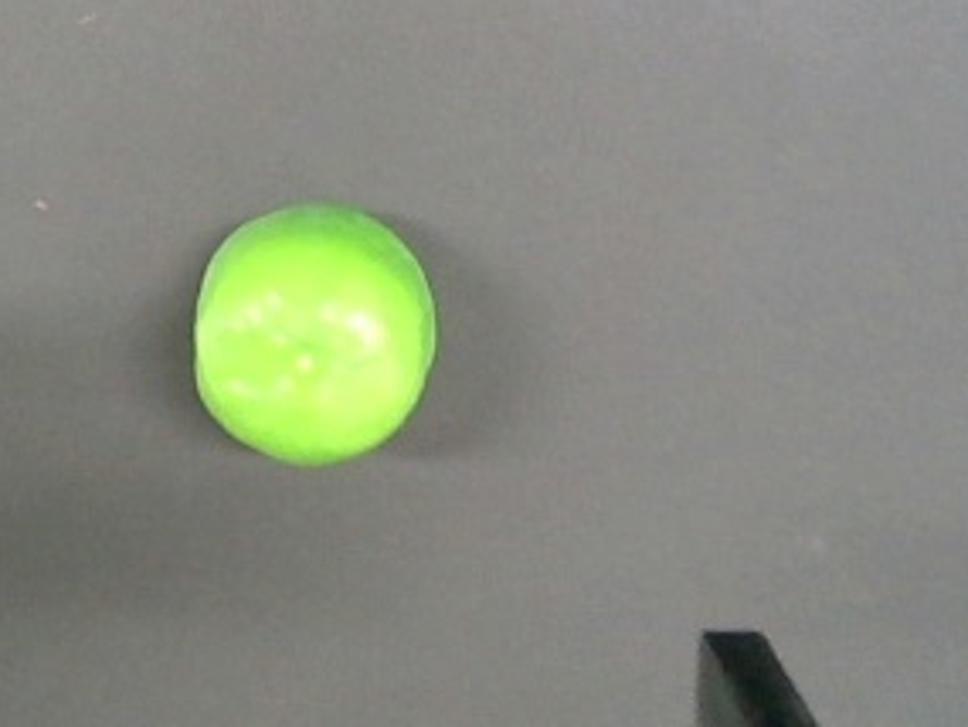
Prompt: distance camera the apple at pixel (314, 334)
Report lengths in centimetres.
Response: It's 38.2 centimetres away.

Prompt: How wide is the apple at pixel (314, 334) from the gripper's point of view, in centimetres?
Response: Just about 7.3 centimetres.

